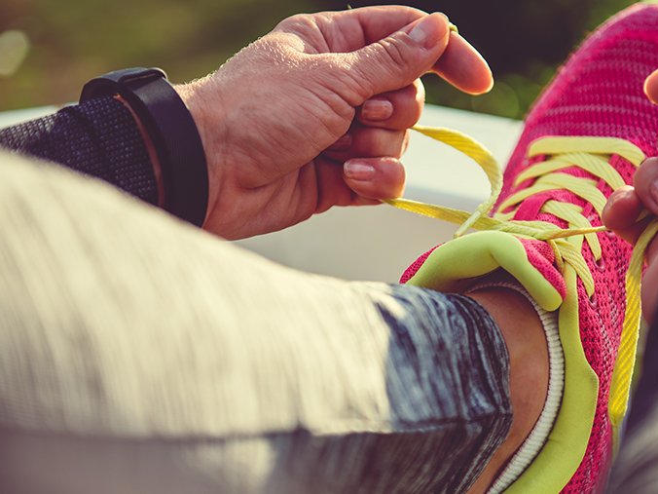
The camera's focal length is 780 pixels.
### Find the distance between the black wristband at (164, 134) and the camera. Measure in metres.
0.346 metres.

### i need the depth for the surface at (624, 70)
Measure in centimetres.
47.7 centimetres.

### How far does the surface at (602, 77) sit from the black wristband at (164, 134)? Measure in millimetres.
267 millimetres.

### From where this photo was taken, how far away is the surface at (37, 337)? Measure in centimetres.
18.1 centimetres.

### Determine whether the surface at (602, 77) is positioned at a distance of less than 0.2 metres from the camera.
No.

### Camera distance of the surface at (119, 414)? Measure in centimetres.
18.8 centimetres.

